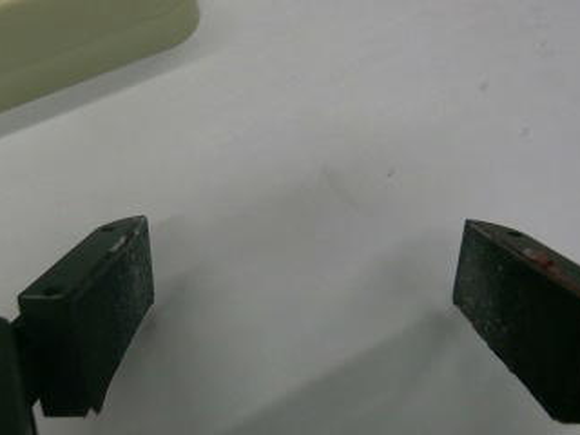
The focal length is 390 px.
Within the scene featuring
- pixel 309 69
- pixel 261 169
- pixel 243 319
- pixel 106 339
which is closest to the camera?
pixel 106 339

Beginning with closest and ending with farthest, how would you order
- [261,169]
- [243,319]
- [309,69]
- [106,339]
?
1. [106,339]
2. [243,319]
3. [261,169]
4. [309,69]

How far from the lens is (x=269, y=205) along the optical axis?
0.387 ft

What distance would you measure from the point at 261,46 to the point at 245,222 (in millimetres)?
74

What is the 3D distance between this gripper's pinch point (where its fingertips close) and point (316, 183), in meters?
0.021

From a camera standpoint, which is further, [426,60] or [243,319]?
[426,60]

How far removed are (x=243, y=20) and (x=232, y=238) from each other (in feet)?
0.307

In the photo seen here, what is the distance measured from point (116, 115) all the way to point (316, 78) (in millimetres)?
71

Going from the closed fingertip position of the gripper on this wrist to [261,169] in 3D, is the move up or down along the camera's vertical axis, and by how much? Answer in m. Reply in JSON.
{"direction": "up", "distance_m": 0.023}

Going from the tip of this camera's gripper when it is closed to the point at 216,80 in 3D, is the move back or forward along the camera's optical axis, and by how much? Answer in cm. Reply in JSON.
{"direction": "forward", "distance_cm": 2.5}

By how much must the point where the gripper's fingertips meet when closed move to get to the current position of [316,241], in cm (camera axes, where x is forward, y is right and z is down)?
(0.0, 0.5, -0.1)

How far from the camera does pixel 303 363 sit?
99mm

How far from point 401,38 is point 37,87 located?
0.439 feet

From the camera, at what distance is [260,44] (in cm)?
14.9

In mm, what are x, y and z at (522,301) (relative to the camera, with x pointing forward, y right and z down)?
(75, 43, 16)

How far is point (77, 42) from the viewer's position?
0.406 feet

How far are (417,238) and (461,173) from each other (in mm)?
29

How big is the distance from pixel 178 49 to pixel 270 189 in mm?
70

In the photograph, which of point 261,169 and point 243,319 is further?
point 261,169

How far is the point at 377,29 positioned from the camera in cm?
15.6

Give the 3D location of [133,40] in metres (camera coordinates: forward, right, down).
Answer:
(0.134, -0.055, -0.062)

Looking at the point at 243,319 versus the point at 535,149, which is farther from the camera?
the point at 535,149

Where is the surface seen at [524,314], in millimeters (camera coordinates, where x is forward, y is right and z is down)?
(75, 43, 18)

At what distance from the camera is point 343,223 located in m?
0.117

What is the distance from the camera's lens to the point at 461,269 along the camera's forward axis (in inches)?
3.65

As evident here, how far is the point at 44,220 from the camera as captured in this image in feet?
0.365

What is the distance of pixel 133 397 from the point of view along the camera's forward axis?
0.302 ft
